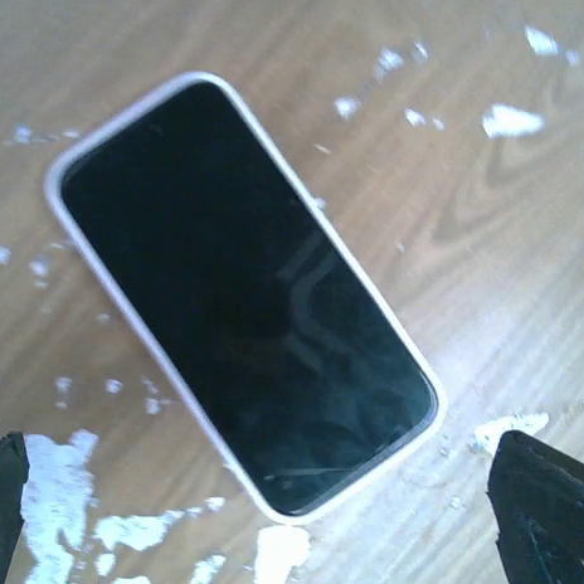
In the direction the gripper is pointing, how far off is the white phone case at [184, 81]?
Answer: I'd say 12.1cm.
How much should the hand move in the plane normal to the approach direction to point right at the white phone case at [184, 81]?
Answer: You'd move 2.5cm to the left and 6.3cm up.
